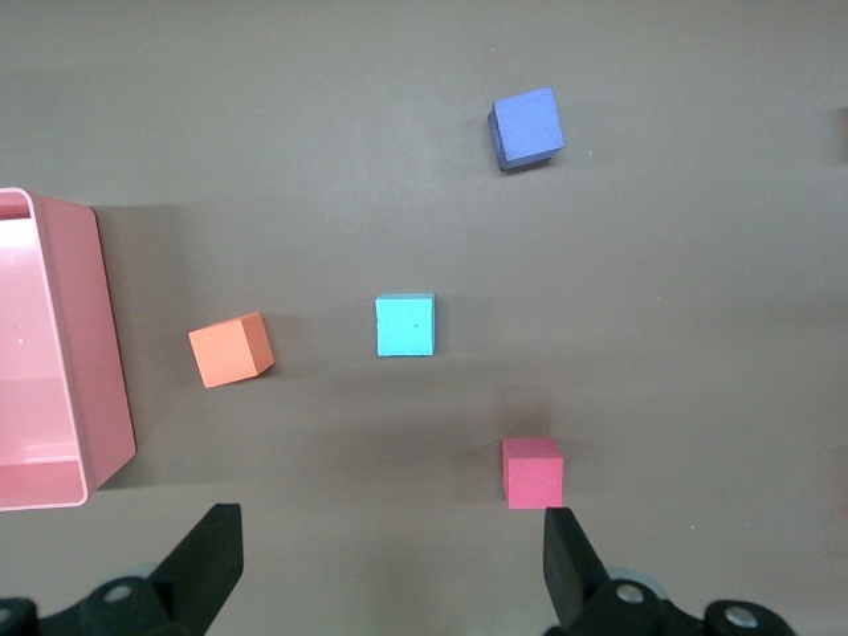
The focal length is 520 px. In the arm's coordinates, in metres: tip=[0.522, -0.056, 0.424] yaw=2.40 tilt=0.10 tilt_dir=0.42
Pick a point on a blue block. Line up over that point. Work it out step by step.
Blue block: pixel (404, 325)
Where the gripper would land: (432, 320)
Offset right in the picture ~ -0.029 m
Offset up in the picture ~ -0.004 m
Picture right, in the arm's axes = (cos(yaw), sin(yaw)) = (cos(2.40), sin(2.40)) = (-0.737, 0.675)
Picture up, in the arm's axes = (-sin(yaw), cos(yaw)) = (-0.675, -0.737)
Move = offset right * picture right + offset up * picture up = -0.029 * (-0.737, 0.675) + (-0.004) * (-0.675, -0.737) = (0.024, -0.017) m
New position = tip + move = (0.522, -0.056) + (0.024, -0.017) = (0.546, -0.073) m
Length of the move = sqrt(0.024**2 + (-0.017)**2) = 0.029 m
Lined up already (within 0.02 m)? 0.029 >= 0.02, so no
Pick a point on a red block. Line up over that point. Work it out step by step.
Red block: pixel (533, 475)
Where the gripper would land: (432, 320)
Offset right in the picture ~ 0.106 m
Offset up in the picture ~ -0.170 m
Picture right, in the arm's axes = (cos(yaw), sin(yaw)) = (cos(2.40), sin(2.40)) = (-0.737, 0.675)
Picture up, in the arm's axes = (-sin(yaw), cos(yaw)) = (-0.675, -0.737)
Move = offset right * picture right + offset up * picture up = 0.106 * (-0.737, 0.675) + (-0.170) * (-0.675, -0.737) = (0.037, 0.197) m
New position = tip + move = (0.522, -0.056) + (0.037, 0.197) = (0.559, 0.141) m
Length of the move = sqrt(0.037**2 + 0.197**2) = 0.200 m
Lined up already (within 0.02 m)? 0.200 >= 0.02, so no
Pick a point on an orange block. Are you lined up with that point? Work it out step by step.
Orange block: pixel (229, 350)
Where the gripper would land: (432, 320)
Offset right in the picture ~ -0.213 m
Offset up in the picture ~ -0.028 m
Picture right, in the arm's axes = (cos(yaw), sin(yaw)) = (cos(2.40), sin(2.40)) = (-0.737, 0.675)
Picture up, in the arm's axes = (-sin(yaw), cos(yaw)) = (-0.675, -0.737)
Move = offset right * picture right + offset up * picture up = -0.213 * (-0.737, 0.675) + (-0.028) * (-0.675, -0.737) = (0.176, -0.123) m
New position = tip + move = (0.522, -0.056) + (0.176, -0.123) = (0.698, -0.179) m
Length of the move = sqrt(0.176**2 + (-0.123)**2) = 0.215 m
Lined up (within 0.02 m)? 0.215 >= 0.02, so no
